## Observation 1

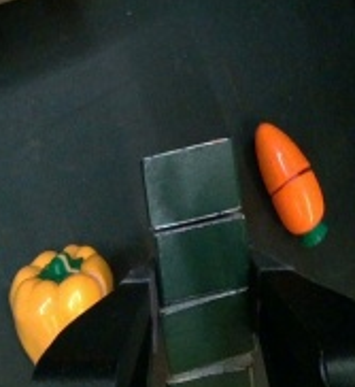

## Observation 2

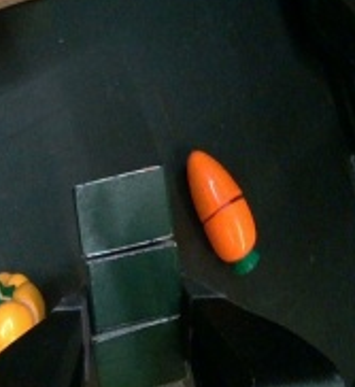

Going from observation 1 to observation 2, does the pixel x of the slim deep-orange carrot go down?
Yes

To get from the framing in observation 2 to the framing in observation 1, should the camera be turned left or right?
Left

